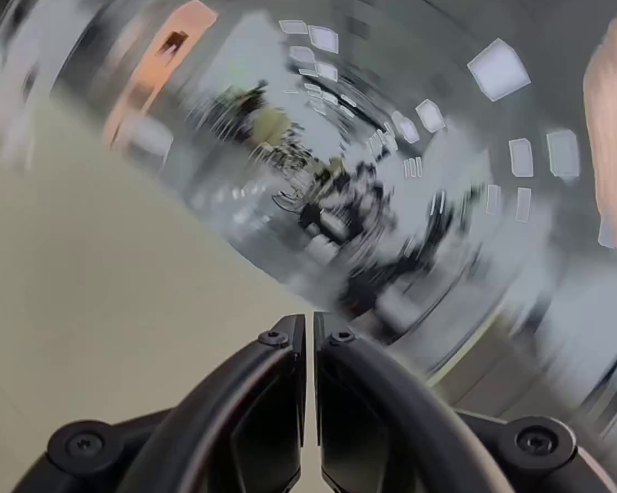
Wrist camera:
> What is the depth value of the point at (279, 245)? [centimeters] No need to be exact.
About 301cm.
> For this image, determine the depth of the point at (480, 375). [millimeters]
About 863mm.
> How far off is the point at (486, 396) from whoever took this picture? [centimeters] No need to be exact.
About 78cm.
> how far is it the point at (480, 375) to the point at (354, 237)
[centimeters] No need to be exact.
About 359cm.
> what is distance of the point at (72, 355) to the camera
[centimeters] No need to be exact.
About 30cm.
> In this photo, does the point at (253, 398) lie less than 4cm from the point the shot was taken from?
No.
